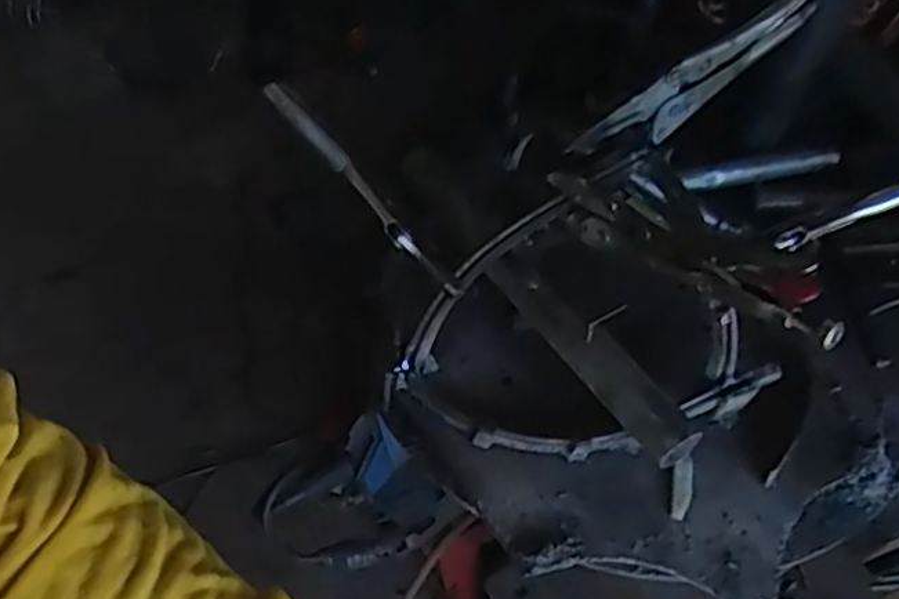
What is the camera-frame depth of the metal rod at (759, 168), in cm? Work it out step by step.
Edges: (681, 181), (840, 156)
Actual size across the view ≈ 13.2 cm
Size in pixels = √((840 - 681)² + (181 - 156)²) = 161 px
Focal length ≈ 830 px
Distance from the camera = focal length × actual size / size in pixels = 830 × 13.2 / 161 = 68.0 cm
